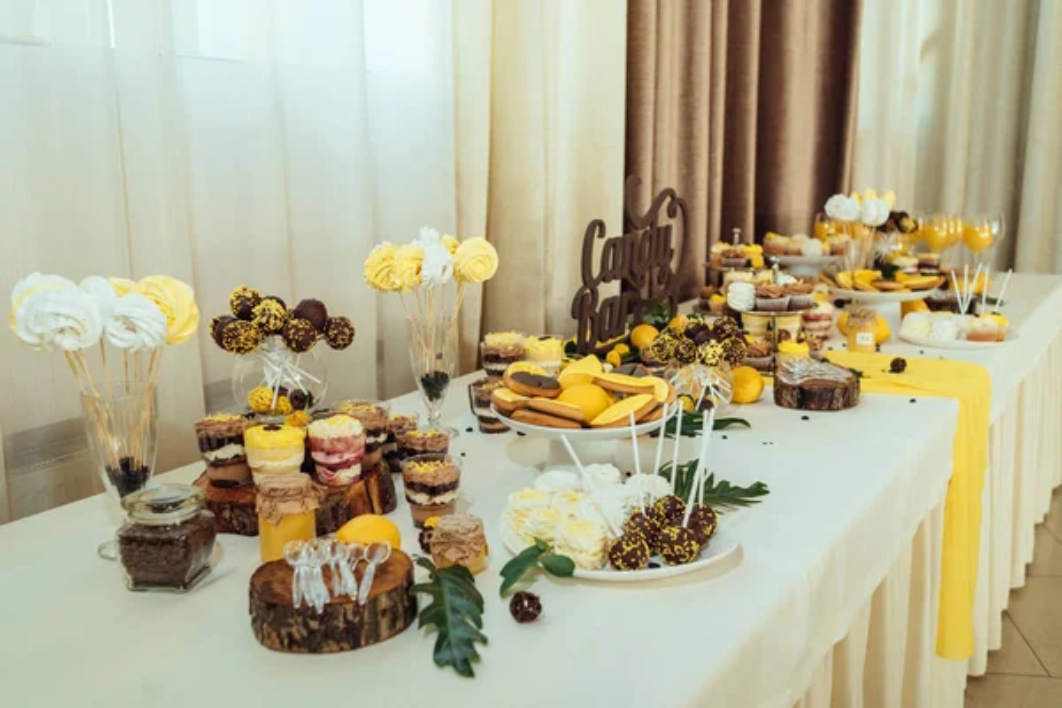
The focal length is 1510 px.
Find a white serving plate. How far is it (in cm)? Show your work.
Pixel: (648, 574)
Edge pixels: (507, 549), (738, 551)
Size in the image = √((738 - 507)² + (551 - 549)²) = 231 px
Real size ≈ 27.6 cm
Depth = focal length · real size / size in the image = 1510 · 27.6 / 231 = 180.4 cm
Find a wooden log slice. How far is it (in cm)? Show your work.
Pixel: (337, 611)
Edge pixels: (252, 618), (415, 602)
Size in the image = √((415 - 252)² + (618 - 602)²) = 164 px
Real size ≈ 17.3 cm
Depth = focal length · real size / size in the image = 1510 · 17.3 / 164 = 159.3 cm
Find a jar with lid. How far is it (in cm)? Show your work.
Pixel: (167, 538)
Edge pixels: (156, 588), (176, 485)
Size in the image = √((176 - 156)² + (588 - 485)²) = 105 px
Real size ≈ 11.8 cm
Depth = focal length · real size / size in the image = 1510 · 11.8 / 105 = 169.7 cm
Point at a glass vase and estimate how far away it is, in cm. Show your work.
Pixel: (121, 439)
Edge pixels: (114, 558), (123, 381)
Size in the image = √((123 - 114)² + (558 - 381)²) = 177 px
Real size ≈ 21.5 cm
Depth = focal length · real size / size in the image = 1510 · 21.5 / 177 = 183.4 cm
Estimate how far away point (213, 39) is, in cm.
235.5
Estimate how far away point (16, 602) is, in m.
1.74
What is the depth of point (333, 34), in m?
2.52
